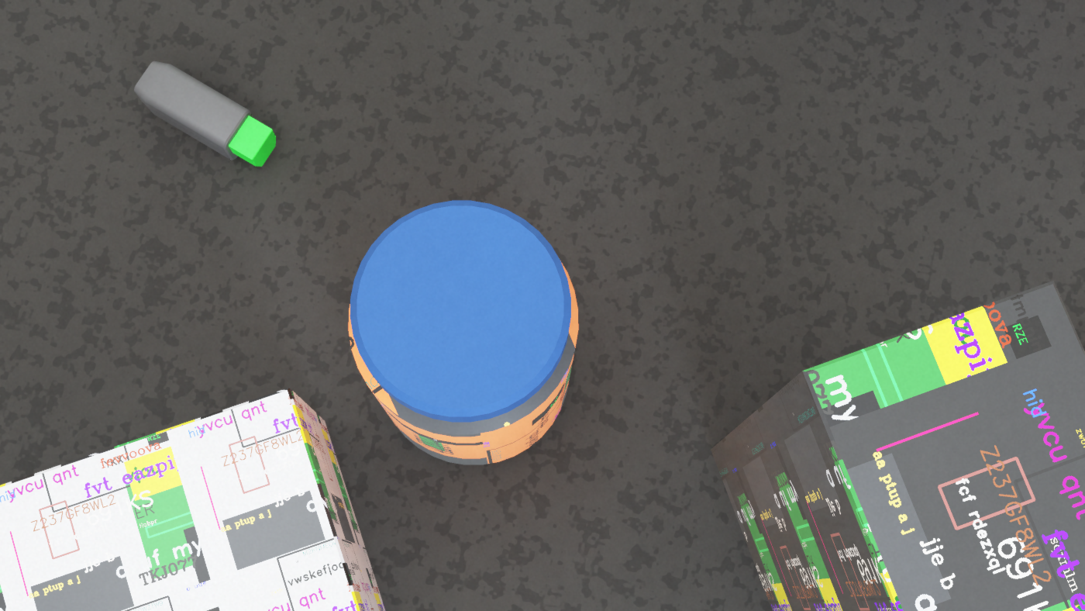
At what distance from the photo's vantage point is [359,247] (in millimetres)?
510

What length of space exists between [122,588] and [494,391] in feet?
0.399

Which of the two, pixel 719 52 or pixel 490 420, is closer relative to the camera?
pixel 490 420

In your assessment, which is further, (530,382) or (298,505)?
(298,505)

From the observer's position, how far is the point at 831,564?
0.371 metres

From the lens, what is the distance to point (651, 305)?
1.662 feet

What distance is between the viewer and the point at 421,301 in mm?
390

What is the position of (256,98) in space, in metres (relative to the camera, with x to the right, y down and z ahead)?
(-0.102, -0.074, 0.520)

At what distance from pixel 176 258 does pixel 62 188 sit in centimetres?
4.8

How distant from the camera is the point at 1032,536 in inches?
12.76

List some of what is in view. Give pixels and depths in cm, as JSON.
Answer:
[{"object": "plug", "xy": [204, 114], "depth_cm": 50.0}]

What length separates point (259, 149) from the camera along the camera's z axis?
0.500 m

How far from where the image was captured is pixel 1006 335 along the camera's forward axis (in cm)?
33.3

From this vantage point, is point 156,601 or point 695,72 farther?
point 695,72

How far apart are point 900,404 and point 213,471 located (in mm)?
196

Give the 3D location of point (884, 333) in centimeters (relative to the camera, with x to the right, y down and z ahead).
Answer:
(11.8, 1.0, 50.6)

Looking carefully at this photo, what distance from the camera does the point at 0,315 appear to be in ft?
1.651

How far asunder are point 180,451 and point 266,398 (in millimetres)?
29
